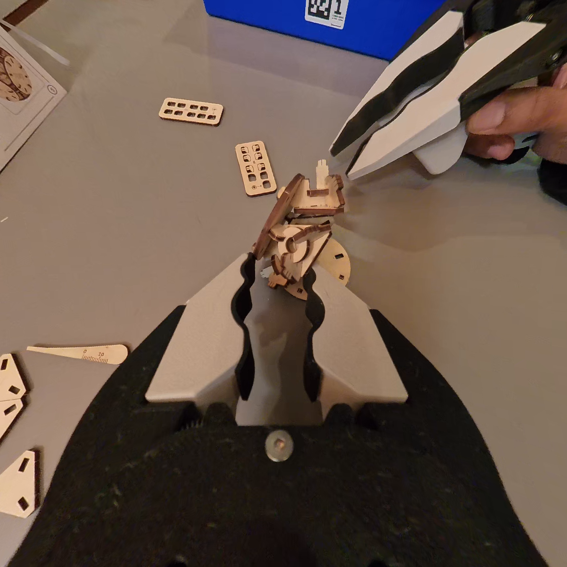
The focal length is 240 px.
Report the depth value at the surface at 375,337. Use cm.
8.2 cm
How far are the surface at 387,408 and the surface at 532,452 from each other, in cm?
15.5 cm
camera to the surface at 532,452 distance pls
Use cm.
13.8 cm
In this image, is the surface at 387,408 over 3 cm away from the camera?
yes
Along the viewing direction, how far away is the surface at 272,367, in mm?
149 mm
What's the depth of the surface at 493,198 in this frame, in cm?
19.7 cm
